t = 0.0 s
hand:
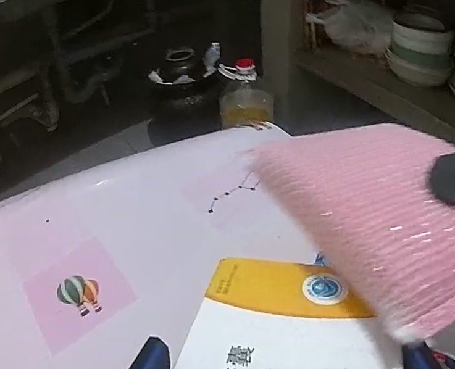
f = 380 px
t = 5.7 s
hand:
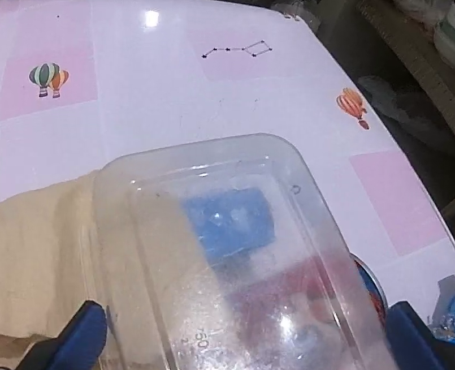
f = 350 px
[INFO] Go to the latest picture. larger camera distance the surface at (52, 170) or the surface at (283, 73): the surface at (283, 73)
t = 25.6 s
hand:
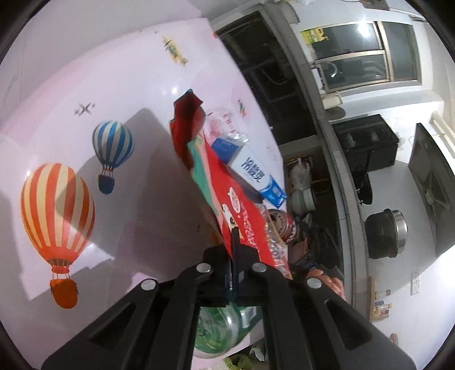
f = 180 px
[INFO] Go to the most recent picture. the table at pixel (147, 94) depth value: 15 centimeters
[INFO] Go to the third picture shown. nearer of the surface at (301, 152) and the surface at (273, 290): the surface at (273, 290)
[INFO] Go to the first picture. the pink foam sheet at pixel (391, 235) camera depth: 11 centimeters
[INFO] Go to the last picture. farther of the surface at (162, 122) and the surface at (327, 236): the surface at (327, 236)
